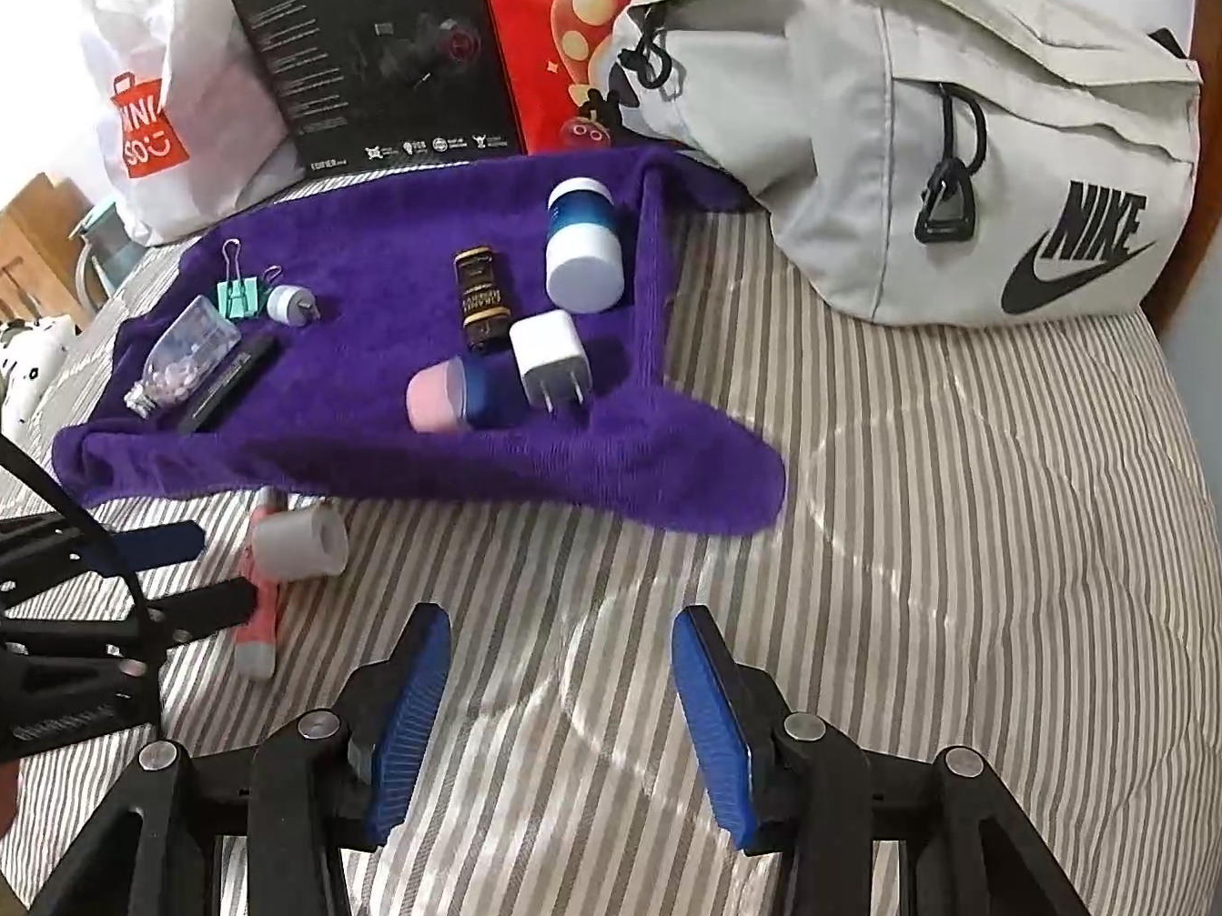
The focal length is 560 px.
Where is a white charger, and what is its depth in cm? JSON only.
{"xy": [548, 347], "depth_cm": 21.6}
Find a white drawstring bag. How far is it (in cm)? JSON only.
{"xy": [957, 145], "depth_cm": 14.4}
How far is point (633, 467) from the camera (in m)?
0.180
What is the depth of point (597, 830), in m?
0.150
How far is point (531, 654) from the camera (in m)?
0.185
